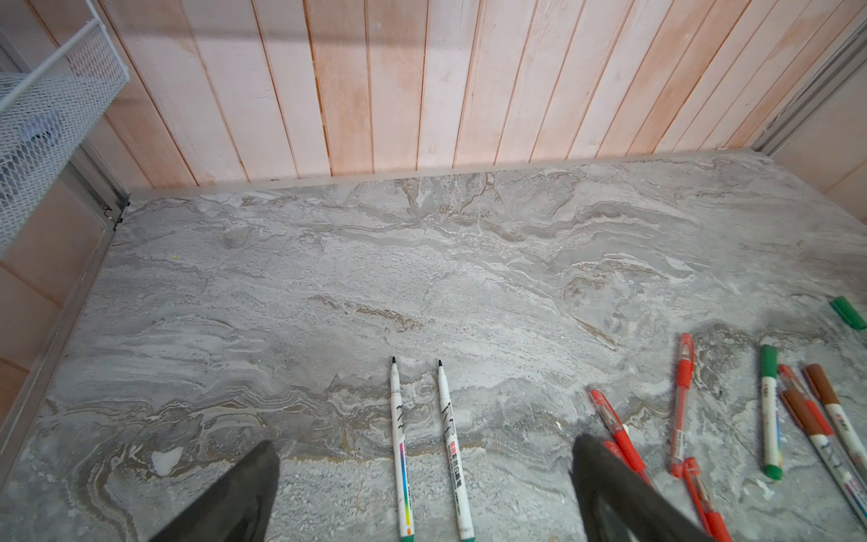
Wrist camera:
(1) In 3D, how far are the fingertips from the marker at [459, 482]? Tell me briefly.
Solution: Roughly 6.8 in.
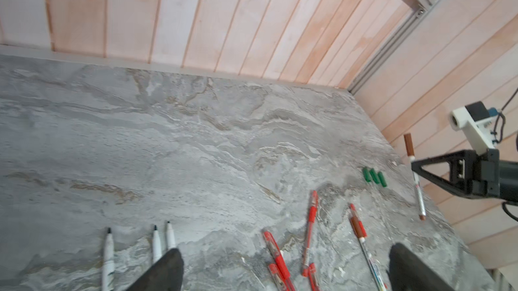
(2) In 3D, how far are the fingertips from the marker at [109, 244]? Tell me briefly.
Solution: Roughly 9.4 in.
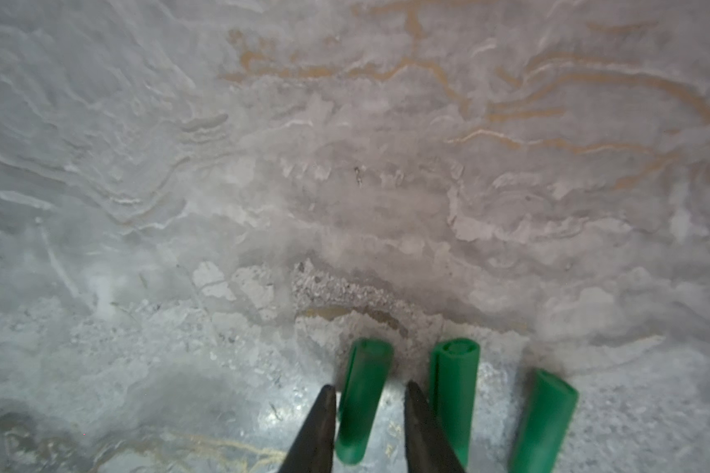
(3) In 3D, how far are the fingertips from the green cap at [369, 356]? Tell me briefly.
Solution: Roughly 0.7 in.
